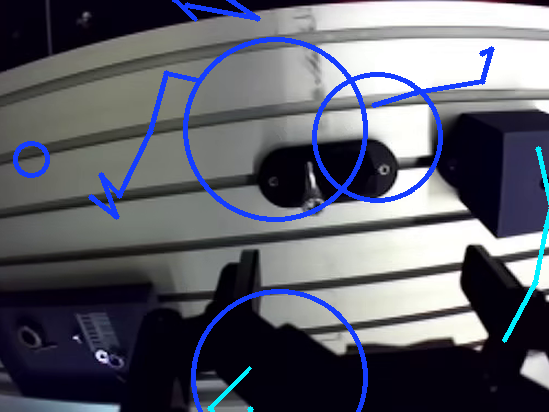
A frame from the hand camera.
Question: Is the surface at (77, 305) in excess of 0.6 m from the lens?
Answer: No.

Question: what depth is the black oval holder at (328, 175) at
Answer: 0.302 m.

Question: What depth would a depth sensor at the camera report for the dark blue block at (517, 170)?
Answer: 0.240 m.

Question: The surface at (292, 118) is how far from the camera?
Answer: 0.302 m.

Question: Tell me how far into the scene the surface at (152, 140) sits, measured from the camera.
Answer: 0.309 m.

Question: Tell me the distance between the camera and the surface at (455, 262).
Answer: 0.345 m.

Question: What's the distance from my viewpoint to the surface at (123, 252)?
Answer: 0.352 m.

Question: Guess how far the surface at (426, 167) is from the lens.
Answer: 0.315 m.

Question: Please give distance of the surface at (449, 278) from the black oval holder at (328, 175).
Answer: 0.156 m.

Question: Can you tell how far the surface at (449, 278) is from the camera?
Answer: 0.352 m.

